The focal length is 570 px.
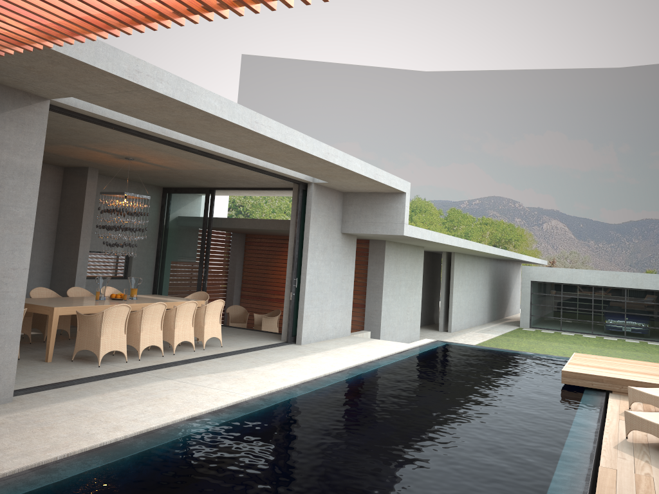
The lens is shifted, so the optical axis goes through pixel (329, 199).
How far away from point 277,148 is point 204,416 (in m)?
3.82

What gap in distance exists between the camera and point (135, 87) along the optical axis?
5604 mm

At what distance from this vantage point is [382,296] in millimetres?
15062

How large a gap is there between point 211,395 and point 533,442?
3.66m

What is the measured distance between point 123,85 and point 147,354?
5.04m

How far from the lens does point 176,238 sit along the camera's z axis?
557 inches

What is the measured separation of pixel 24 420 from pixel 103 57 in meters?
3.50

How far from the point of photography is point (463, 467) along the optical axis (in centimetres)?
495

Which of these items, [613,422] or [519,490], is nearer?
[519,490]

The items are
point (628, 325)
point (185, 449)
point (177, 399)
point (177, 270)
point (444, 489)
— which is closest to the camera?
point (444, 489)

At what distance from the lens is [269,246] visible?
17.3 metres

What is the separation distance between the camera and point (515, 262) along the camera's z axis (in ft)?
105

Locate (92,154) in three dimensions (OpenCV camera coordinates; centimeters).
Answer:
(-415, -79, 995)

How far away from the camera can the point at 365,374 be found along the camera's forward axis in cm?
879

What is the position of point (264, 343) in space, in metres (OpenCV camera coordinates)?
(-1.26, 2.80, 11.05)

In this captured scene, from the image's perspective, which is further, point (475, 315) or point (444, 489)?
point (475, 315)

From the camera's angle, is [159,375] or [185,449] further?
[159,375]

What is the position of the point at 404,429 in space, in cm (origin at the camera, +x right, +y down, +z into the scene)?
(79, 243, 601)

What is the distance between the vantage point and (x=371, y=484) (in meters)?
4.45

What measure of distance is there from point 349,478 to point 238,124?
13.6ft

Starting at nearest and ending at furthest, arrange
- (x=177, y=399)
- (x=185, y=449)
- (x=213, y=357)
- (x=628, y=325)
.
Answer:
(x=185, y=449)
(x=177, y=399)
(x=213, y=357)
(x=628, y=325)

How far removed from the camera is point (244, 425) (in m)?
5.76

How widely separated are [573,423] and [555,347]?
1328 cm
